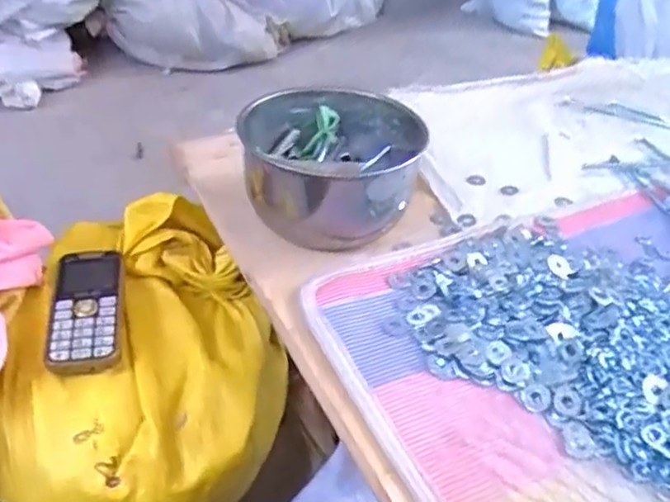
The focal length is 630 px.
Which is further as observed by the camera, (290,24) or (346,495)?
(290,24)

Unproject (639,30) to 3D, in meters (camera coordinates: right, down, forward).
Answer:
(0.633, -0.459, 1.310)

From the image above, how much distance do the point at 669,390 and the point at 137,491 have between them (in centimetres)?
38.7

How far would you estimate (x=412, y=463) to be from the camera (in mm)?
395

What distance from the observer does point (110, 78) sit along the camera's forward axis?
5.996 ft

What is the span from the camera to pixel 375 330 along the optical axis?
48.2 centimetres

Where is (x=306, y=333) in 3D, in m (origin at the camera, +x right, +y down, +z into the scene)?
(-0.022, 0.063, 0.479)

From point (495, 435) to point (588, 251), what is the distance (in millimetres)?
235

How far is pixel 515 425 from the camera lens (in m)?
0.426

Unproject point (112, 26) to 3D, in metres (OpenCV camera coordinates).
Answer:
(-0.666, -0.671, 1.889)

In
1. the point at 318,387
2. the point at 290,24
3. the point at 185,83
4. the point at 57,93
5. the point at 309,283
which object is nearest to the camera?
the point at 318,387

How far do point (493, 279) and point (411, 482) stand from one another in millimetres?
196

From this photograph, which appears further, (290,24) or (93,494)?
(290,24)

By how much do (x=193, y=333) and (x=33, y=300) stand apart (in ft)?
0.470

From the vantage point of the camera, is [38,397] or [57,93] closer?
[38,397]

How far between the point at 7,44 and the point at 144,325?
1472 mm

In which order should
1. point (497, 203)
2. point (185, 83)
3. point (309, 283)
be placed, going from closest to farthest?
point (309, 283)
point (497, 203)
point (185, 83)

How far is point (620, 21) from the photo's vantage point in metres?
1.344

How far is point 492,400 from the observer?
441 mm

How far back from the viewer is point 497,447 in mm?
408

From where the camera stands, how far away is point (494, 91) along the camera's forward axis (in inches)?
33.26

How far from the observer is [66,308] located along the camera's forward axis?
52.8 cm

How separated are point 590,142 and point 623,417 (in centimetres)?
45.6
